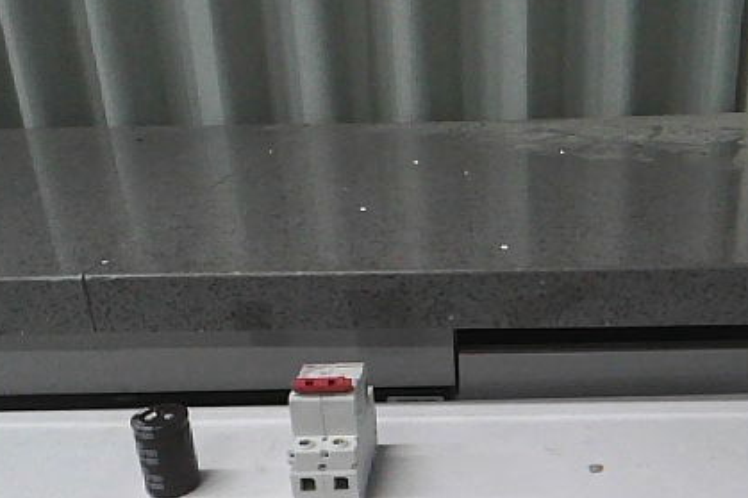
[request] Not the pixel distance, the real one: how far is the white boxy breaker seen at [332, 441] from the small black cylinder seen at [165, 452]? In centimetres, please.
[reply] Approximately 10.0 cm.
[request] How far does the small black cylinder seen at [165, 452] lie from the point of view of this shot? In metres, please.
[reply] Approximately 0.487 m.
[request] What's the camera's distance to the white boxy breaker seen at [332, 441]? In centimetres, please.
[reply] Approximately 46.2 cm.
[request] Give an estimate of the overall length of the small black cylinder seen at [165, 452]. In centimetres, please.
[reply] Approximately 5.3 cm.
